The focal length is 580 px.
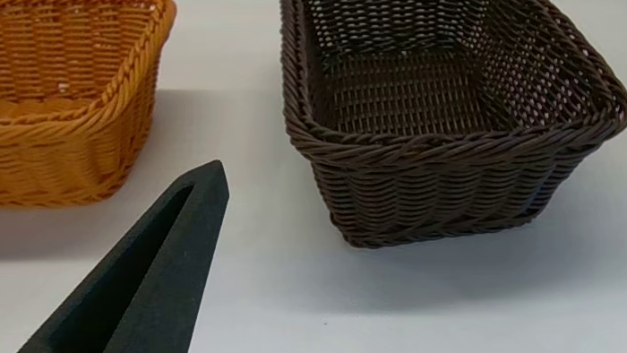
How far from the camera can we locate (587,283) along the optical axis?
0.316 m

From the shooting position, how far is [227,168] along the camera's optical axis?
440 mm

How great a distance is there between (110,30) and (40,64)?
7.1 cm

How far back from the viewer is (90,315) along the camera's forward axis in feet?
0.288

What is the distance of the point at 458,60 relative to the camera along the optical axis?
514 millimetres

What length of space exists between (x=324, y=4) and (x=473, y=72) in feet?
0.465

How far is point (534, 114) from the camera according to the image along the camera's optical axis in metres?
0.387

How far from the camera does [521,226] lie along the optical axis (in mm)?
359

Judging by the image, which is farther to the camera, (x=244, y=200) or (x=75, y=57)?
(x=75, y=57)

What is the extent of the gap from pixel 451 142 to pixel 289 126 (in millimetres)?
83

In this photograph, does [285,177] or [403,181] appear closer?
[403,181]

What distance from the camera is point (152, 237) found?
0.101 metres

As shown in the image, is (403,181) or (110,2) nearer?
(403,181)

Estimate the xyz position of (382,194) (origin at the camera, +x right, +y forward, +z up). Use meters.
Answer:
(0.038, 0.313, -0.010)

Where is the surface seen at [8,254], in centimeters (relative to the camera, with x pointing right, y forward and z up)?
(-19.1, 39.3, -5.0)

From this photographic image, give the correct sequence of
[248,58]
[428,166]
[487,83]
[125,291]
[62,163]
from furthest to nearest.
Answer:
[248,58] > [487,83] > [62,163] > [428,166] > [125,291]

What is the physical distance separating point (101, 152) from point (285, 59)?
13.6cm

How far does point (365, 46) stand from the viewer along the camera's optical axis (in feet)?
1.743

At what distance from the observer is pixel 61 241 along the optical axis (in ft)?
1.306

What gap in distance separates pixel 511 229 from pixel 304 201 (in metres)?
0.141

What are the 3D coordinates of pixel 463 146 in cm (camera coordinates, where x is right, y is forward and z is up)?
(7.4, 27.9, 1.5)

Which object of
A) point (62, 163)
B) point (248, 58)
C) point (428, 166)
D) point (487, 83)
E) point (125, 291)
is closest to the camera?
point (125, 291)
